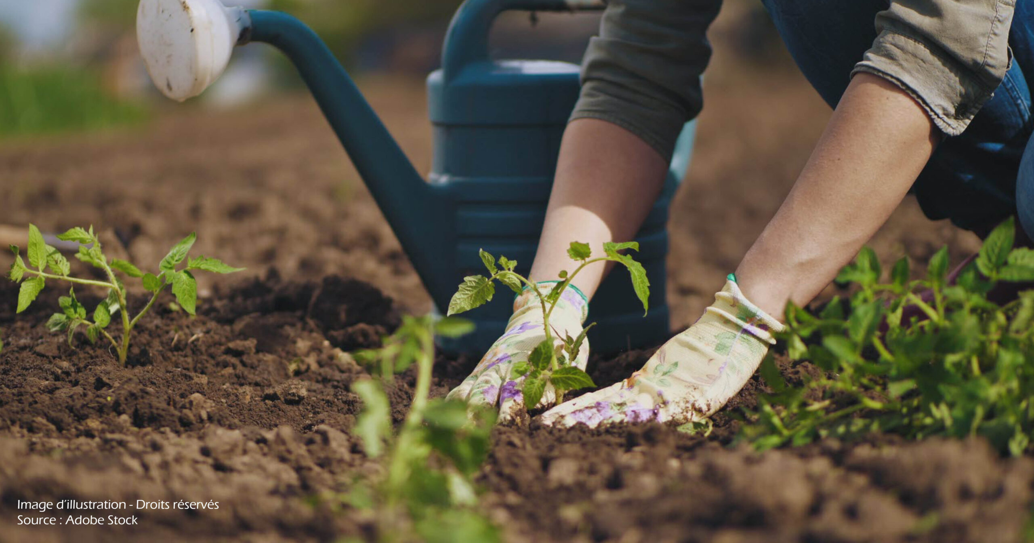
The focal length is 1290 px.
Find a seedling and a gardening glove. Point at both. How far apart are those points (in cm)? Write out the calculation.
Seedling: pixel (114, 285), depth: about 107.8 cm
Gardening glove: pixel (685, 370), depth: about 99.3 cm
Difference across the image: about 47.1 cm
Depth difference = 107.8 - 99.3 = 8.5 cm
Total distance = sqrt(difference across the image^2 + depth difference^2) = sqrt(47.1^2 + 8.5^2) = 47.9 cm
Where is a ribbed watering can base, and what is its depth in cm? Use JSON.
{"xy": [597, 336], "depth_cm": 129.1}
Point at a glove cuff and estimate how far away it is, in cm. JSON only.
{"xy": [562, 304], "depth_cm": 107.8}
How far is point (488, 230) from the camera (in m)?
1.27
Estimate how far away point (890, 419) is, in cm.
88.8
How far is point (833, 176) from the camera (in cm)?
96.9
